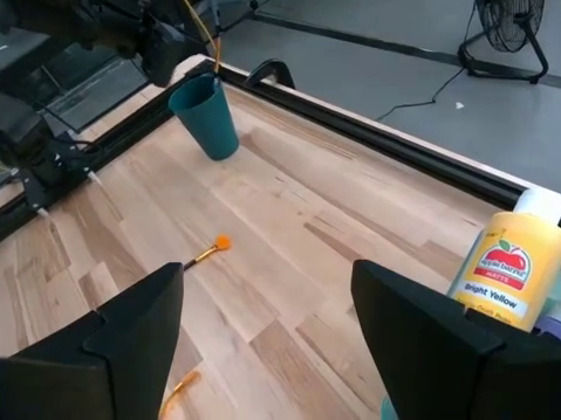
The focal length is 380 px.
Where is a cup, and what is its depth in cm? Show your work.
Location: (206, 116)
Opposite edges: (187, 81), (229, 156)
Span in pixels = sqrt((229 - 187)**2 + (156 - 81)**2) = 86 px
True span ~ 12.8 cm
Depth = focal length * true span / span in pixels = 380 * 12.8 / 86 = 56.6 cm
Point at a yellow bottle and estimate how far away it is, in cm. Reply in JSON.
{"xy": [506, 268], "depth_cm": 24.7}
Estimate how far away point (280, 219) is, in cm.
46.9
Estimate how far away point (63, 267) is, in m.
0.559
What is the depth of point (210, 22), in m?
3.220
